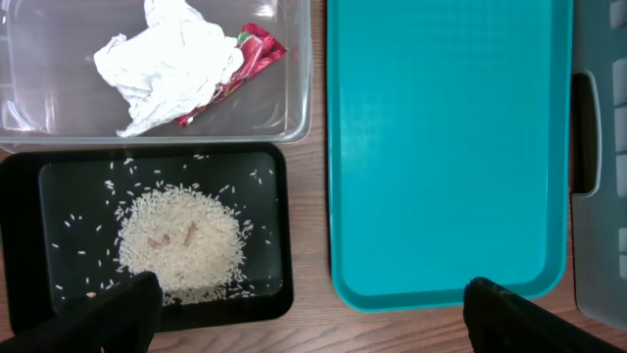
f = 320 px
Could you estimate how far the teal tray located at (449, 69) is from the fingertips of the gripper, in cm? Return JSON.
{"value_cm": 36.8}
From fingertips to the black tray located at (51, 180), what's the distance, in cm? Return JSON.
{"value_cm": 36.5}
